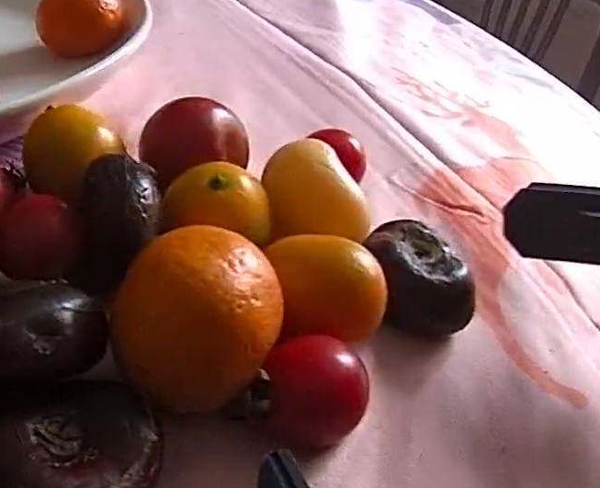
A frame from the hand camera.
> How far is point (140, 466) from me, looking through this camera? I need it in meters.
Maybe 0.111 m.
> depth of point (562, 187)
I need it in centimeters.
About 15.1 cm.
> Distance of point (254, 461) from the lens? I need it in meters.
Close to 0.136 m.
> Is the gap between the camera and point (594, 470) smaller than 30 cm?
Yes.
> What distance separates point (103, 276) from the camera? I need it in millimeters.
Somewhere near 152 mm.
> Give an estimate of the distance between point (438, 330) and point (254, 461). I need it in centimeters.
Looks like 8.1 cm.
